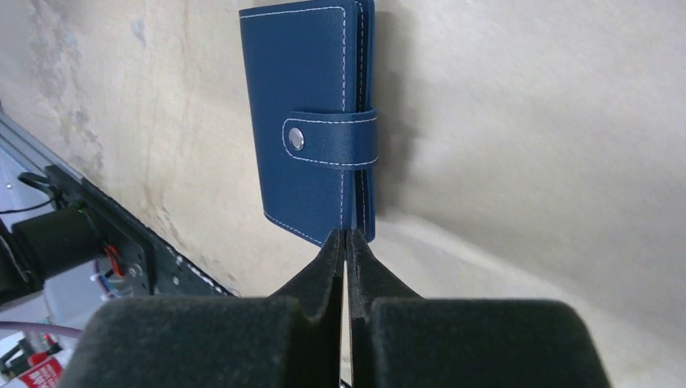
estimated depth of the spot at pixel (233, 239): 25.9cm.
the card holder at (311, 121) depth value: 13.6cm.
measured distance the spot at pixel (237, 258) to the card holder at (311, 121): 16.5cm.
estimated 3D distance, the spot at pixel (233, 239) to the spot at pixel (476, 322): 24.7cm.
